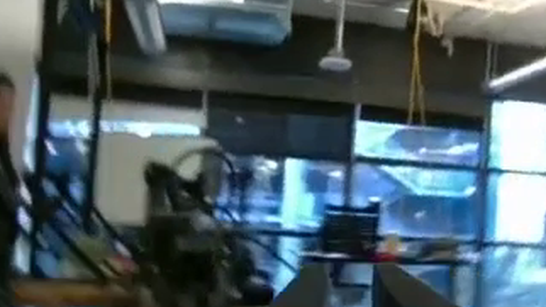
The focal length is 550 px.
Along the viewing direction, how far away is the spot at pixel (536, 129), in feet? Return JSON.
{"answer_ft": 15.0}
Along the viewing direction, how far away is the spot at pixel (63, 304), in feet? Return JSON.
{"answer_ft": 5.6}
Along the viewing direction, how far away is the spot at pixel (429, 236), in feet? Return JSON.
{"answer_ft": 14.4}
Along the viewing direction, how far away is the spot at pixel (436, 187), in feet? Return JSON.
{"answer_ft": 14.7}
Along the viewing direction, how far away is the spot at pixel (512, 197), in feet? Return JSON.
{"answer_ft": 14.6}
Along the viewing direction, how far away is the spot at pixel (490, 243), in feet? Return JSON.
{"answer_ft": 14.4}
